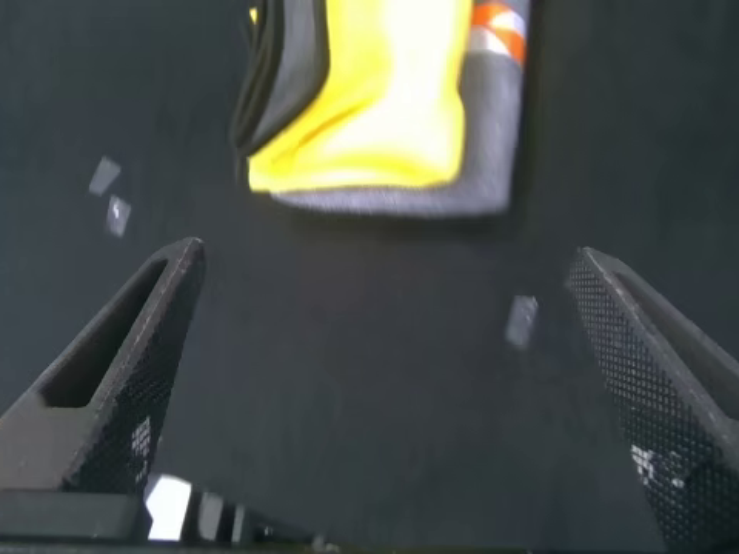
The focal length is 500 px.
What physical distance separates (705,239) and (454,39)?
201mm

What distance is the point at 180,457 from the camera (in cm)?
35.7

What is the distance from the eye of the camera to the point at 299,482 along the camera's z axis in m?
0.34

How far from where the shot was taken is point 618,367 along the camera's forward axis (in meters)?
0.10

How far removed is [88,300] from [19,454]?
363 millimetres

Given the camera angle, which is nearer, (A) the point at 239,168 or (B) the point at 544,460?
(B) the point at 544,460

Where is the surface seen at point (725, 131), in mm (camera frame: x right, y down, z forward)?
(228, -93, 329)

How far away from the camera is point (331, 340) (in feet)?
1.16

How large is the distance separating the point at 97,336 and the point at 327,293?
265mm

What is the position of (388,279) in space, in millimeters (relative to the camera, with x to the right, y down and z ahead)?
(13, 2, 351)

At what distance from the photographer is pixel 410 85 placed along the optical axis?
0.28 meters

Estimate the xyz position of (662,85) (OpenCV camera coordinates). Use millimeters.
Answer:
(193, -127, 339)

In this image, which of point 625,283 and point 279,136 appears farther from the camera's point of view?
point 279,136

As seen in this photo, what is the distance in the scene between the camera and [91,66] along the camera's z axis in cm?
41.3

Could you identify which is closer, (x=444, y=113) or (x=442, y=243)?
(x=444, y=113)

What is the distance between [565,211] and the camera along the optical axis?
1.109 ft

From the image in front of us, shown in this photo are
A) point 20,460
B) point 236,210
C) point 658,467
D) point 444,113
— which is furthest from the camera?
point 236,210

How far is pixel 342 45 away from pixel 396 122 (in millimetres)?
52

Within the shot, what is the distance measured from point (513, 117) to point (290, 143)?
0.14m

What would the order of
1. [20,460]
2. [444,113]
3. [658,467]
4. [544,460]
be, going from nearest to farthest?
1. [20,460]
2. [658,467]
3. [444,113]
4. [544,460]

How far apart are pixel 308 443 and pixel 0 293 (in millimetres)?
293

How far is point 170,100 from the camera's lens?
1.301 feet

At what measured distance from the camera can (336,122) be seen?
28.9 cm
